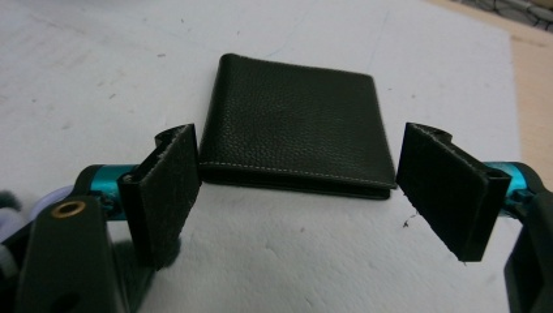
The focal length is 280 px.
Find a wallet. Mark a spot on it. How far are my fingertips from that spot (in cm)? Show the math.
Where the fingertips would meet: at (298, 172), depth ≈ 11.2 cm
Wallet: at (294, 137), depth ≈ 16.3 cm
Ahead = object depth - fingertip depth = 16.3 - 11.2 = 5.1 cm
Right of the fingertips ≈ 0.2 cm
Down from the fingertips ≈ -1.7 cm
Total distance = sqrt(ahead^2 + right^2 + down^2) = sqrt(5.1^2 + 0.2^2 + (-1.7)^2) = 5.4 cm
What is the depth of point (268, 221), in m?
0.150
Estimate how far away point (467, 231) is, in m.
0.076
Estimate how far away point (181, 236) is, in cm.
14.0
